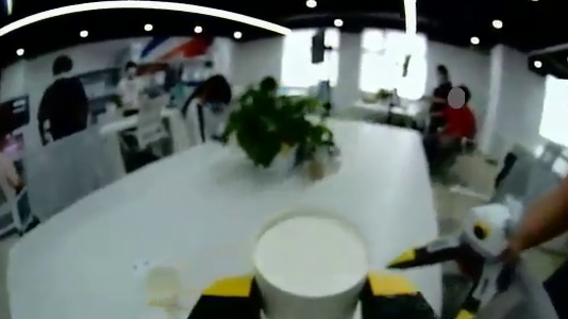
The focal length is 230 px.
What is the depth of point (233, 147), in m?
1.141
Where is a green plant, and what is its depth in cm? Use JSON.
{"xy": [270, 123], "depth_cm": 67.4}
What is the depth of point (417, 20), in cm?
333.2
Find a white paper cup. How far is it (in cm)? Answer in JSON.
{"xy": [310, 254], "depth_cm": 9.1}
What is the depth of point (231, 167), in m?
0.903
